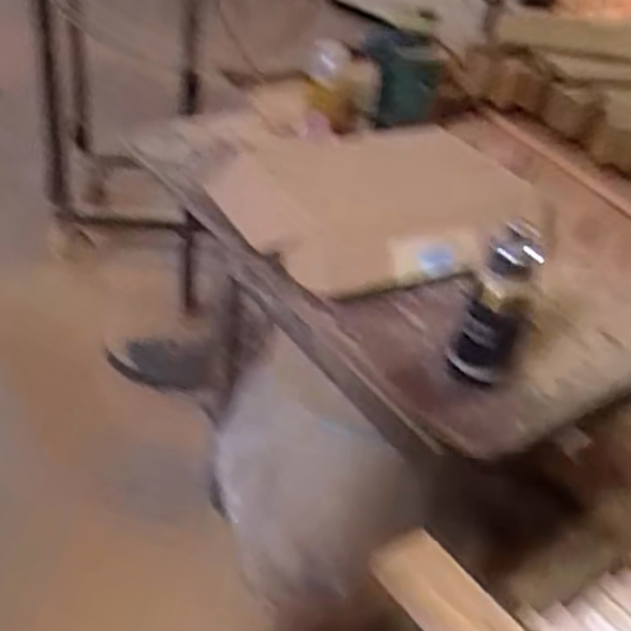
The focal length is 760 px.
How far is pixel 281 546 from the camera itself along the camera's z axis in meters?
1.35

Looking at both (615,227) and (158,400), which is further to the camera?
(158,400)

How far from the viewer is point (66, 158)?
8.763 feet

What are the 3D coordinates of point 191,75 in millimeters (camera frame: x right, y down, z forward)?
(-281, -544, 1723)

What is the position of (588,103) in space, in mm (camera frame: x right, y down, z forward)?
(427, -332, 1197)

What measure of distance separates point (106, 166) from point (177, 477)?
4.135 ft

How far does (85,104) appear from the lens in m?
2.40

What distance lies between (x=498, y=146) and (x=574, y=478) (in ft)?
1.95

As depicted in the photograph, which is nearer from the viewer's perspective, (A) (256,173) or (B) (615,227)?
(B) (615,227)

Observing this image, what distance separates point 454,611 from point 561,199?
760 millimetres

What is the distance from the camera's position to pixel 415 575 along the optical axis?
54.0cm

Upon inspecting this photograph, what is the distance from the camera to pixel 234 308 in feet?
6.89

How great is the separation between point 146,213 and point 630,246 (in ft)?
4.89

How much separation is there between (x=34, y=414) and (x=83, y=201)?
30.64 inches

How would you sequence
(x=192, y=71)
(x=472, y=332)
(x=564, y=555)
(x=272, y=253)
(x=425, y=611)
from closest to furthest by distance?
(x=425, y=611) < (x=472, y=332) < (x=272, y=253) < (x=564, y=555) < (x=192, y=71)

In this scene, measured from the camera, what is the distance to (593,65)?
113.0 cm

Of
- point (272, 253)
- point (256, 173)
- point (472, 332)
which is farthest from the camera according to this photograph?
point (256, 173)

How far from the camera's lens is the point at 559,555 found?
1.41 meters

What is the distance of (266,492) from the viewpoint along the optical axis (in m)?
1.33

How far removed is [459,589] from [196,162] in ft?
3.38

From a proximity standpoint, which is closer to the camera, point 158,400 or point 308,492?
point 308,492

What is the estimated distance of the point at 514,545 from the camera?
142.7 cm

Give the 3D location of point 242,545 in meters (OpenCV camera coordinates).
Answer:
(-0.135, 0.422, 1.395)
